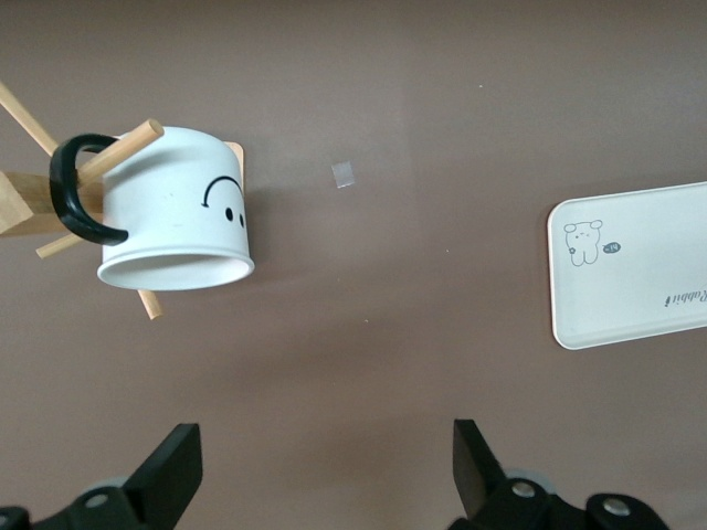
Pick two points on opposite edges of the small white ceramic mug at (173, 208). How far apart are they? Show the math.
True span ≈ 10.6 cm
Edge pixels: (61, 219), (244, 202)
Span in pixels = sqrt((244 - 61)^2 + (219 - 202)^2) = 184 px
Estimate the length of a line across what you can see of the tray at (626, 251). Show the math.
True span ≈ 21.9 cm
Edge pixels: (621, 193), (640, 336)
Span in pixels = sqrt((640 - 621)^2 + (336 - 193)^2) = 144 px
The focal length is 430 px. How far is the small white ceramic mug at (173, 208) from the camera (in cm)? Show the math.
Depth = focal length * true span / span in pixels = 430 * 10.6 / 184 = 24.8 cm
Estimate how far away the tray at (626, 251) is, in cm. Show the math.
Depth = focal length * true span / span in pixels = 430 * 21.9 / 144 = 65.4 cm
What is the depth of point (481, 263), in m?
0.595
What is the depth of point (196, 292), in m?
0.549
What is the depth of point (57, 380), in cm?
54.1
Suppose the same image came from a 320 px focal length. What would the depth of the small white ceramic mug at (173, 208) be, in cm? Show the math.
Depth = focal length * true span / span in pixels = 320 * 10.6 / 184 = 18.4 cm
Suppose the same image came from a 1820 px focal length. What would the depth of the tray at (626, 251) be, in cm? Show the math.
Depth = focal length * true span / span in pixels = 1820 * 21.9 / 144 = 276.8 cm
